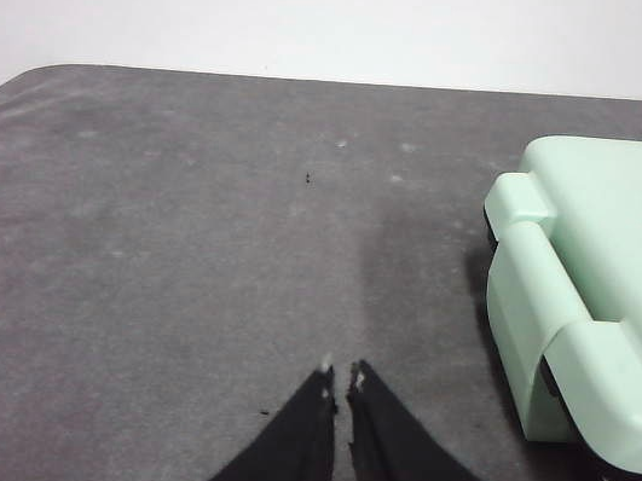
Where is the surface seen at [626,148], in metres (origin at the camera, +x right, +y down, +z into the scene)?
(0.179, -0.054, 0.317)

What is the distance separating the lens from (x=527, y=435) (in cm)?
24.4

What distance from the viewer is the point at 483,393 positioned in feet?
0.887

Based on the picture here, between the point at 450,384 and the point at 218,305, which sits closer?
the point at 450,384

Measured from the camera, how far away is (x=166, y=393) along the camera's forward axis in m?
0.266

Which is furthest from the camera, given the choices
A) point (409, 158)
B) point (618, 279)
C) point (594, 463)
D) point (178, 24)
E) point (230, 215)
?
point (178, 24)

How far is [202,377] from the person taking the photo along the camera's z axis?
27.5 centimetres

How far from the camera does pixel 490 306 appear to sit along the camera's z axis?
0.293 metres

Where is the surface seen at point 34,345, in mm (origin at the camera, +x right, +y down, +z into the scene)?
(-147, 54, 291)

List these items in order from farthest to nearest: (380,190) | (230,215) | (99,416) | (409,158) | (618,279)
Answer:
(409,158) > (380,190) > (230,215) > (99,416) > (618,279)

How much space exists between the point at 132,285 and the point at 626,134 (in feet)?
1.725

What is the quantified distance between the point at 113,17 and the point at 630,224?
63.4 centimetres

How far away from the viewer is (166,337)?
0.978 feet

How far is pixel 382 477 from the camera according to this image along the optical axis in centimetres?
8.1

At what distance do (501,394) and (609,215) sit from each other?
101 millimetres

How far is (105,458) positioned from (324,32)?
1.852 ft

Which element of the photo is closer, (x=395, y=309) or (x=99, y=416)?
(x=99, y=416)

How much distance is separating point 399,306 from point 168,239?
0.165m

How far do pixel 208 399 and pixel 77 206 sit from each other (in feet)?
0.721

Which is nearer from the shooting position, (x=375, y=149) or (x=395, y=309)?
(x=395, y=309)

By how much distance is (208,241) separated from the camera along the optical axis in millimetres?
379

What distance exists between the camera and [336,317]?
0.316 meters

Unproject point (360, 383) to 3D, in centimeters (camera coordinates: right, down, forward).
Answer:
(0.8, 2.8, 10.6)
